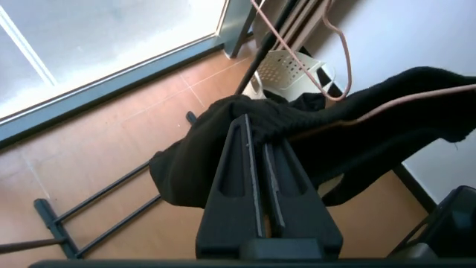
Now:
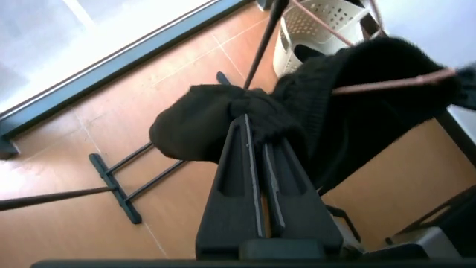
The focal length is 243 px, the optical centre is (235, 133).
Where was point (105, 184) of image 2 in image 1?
[52, 236]
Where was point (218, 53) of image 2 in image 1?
[188, 94]
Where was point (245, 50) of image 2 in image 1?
[214, 92]
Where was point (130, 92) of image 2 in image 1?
[92, 130]
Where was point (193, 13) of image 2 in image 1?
[164, 55]
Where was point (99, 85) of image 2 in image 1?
[56, 121]
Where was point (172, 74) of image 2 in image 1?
[140, 113]
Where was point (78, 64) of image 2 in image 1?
[33, 98]
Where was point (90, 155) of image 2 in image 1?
[35, 201]
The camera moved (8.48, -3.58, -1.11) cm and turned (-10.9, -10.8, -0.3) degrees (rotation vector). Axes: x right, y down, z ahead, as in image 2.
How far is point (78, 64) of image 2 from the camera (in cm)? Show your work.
Match in image 1: (33, 98)
Lens distortion: small
Corrected for the turn = (33, 98) rotated by (10.9, 10.8, 0.3) degrees = (94, 56)
Disparity in x = 94 - 78 = 16 px
Pixels from centre = 94 - 235 = -141 px
Depth = (focal length * move right - pixels from centre * move ahead) / disparity = (243 * 8.48 - (-141) * (-1.11)) / 16 = (2060.64 - 156.51) / 16 = 1904.13 / 16 = 119.0 cm
